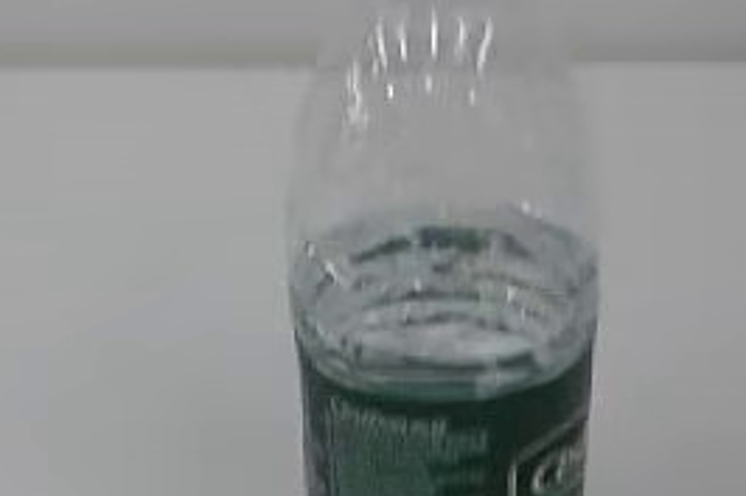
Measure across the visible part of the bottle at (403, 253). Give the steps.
True size ≈ 5.8 cm
Endpoints: (290, 253), (595, 253)
Size in the image = 595 − 290 = 305 px
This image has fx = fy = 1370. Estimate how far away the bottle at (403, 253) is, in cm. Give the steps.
Distance = focal length × true size / size in the image = 1370 × 5.8 / 305 = 26.1 cm
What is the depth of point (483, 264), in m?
0.253
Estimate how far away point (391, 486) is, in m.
0.268
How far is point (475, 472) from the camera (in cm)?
26.2
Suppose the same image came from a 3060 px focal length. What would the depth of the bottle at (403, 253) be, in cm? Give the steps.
Distance = focal length × true size / size in the image = 3060 × 5.8 / 305 = 58.2 cm
